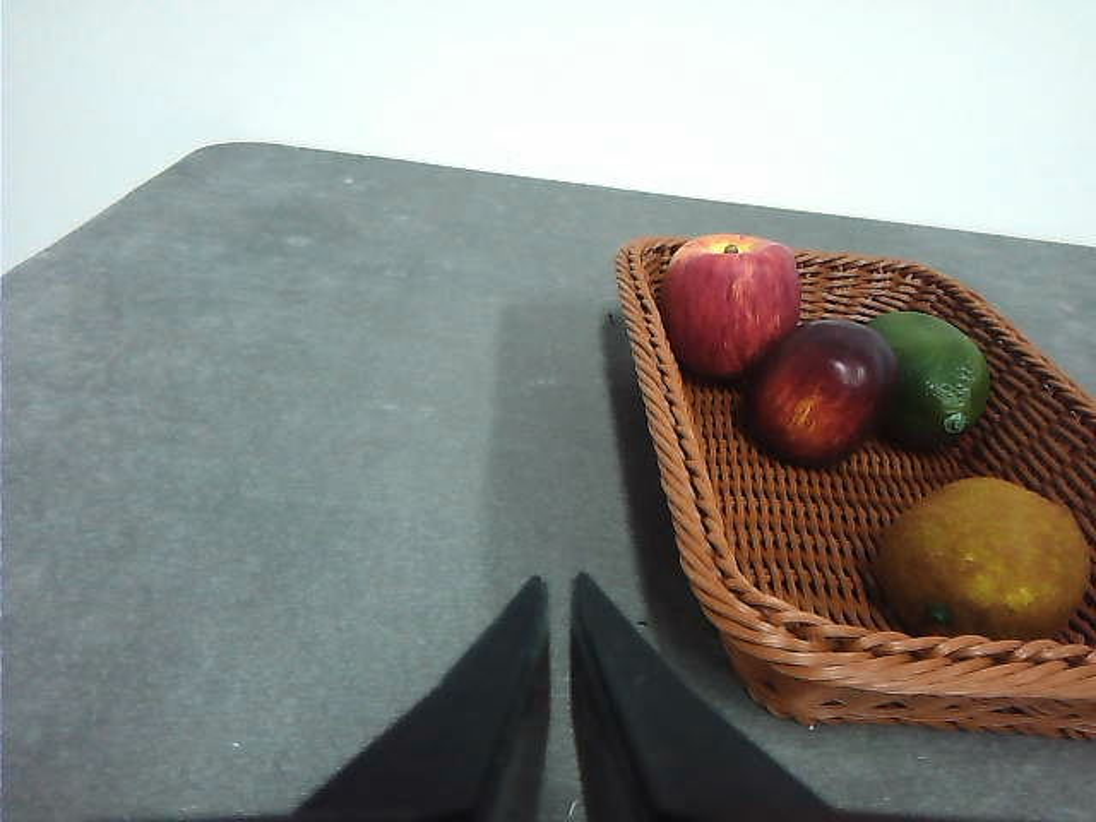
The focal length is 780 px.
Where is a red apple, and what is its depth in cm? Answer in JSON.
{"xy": [728, 298], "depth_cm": 37.0}
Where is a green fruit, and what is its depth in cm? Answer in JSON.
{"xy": [942, 389], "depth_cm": 34.7}
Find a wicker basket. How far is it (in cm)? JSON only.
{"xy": [778, 538], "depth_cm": 31.1}
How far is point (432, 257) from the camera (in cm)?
53.9
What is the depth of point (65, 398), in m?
0.35
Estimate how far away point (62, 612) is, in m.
0.25
